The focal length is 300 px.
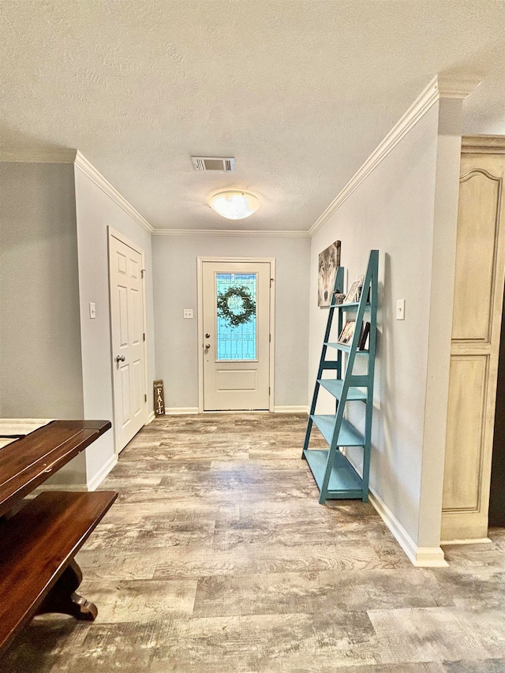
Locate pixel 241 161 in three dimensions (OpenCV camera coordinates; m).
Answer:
(-0.07, -1.19, 2.03)

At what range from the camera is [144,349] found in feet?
11.0

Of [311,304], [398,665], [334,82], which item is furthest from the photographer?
[311,304]

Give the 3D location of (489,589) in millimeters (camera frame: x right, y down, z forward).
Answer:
(1082, 1156, 1358)

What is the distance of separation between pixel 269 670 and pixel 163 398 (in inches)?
117

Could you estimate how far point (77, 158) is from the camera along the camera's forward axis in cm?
194

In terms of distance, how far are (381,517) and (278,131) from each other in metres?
2.39

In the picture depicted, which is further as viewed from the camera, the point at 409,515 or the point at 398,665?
the point at 409,515

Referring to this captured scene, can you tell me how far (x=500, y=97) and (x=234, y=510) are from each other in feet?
8.82

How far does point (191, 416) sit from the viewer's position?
146 inches

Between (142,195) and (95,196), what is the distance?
451 millimetres

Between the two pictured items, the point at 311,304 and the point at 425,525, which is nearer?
the point at 425,525

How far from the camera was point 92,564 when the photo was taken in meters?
1.50

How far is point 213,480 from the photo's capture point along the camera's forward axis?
2252 millimetres

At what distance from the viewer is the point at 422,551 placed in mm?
1494

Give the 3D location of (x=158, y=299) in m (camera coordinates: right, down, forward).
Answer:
(-1.16, -0.46, 3.69)

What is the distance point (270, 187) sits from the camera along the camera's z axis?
2.45 metres

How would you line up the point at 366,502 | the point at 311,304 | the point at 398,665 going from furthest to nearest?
the point at 311,304, the point at 366,502, the point at 398,665

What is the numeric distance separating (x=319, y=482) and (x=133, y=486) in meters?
1.35

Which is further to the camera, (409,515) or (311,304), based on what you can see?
(311,304)

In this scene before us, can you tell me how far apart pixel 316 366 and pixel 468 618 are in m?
2.45

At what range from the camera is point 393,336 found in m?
1.75

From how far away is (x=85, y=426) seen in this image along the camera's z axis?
1.35m
